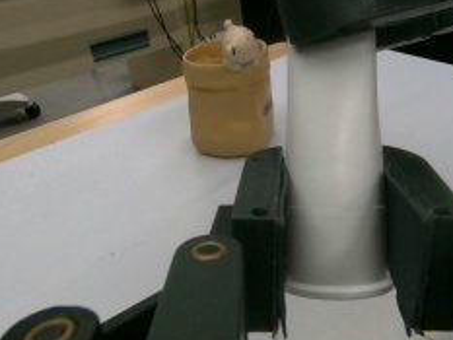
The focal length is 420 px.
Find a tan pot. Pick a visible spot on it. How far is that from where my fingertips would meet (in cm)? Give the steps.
Where the fingertips would meet: pixel (324, 187), depth ≈ 11.4 cm
Tan pot: pixel (228, 94), depth ≈ 31.9 cm
Ahead = object depth − fingertip depth = 31.9 − 11.4 = 20.5 cm
Right of the fingertips ≈ -5.5 cm
Down from the fingertips ≈ -5.7 cm
Straight-line distance = √(ahead² + right² + down²) = √(20.5² + (-5.5)² + (-5.7)²) = 22.0 cm
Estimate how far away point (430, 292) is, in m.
0.07
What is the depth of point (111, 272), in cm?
24.6
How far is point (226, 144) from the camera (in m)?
0.34
